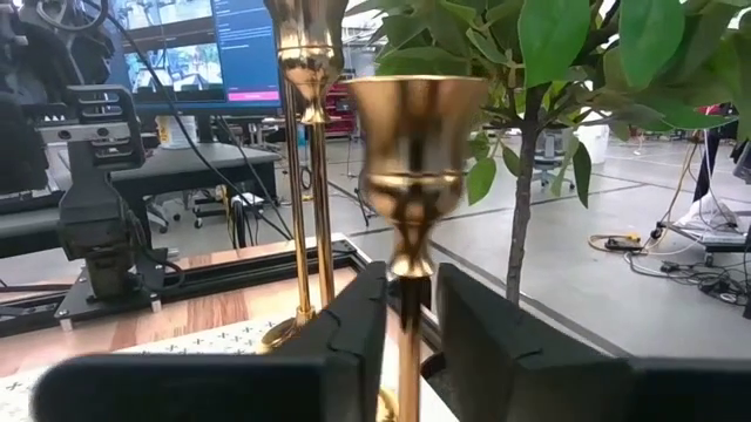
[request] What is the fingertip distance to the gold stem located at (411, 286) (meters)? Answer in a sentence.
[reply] Distance from the claw tips to the gold stem located at (411, 286) is estimated at 0.011 meters.
